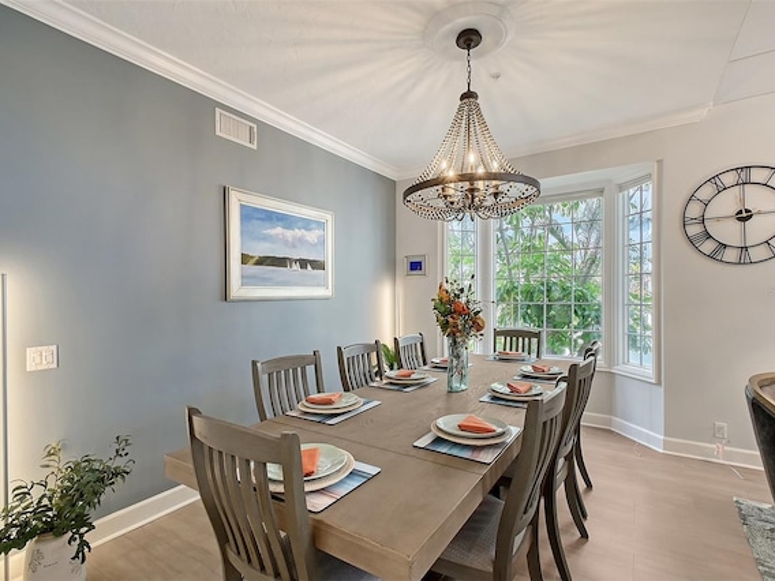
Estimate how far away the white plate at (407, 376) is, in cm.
240.4
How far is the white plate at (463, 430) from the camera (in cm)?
156.4
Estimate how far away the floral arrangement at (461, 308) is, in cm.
211.1
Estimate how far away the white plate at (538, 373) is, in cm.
248.8
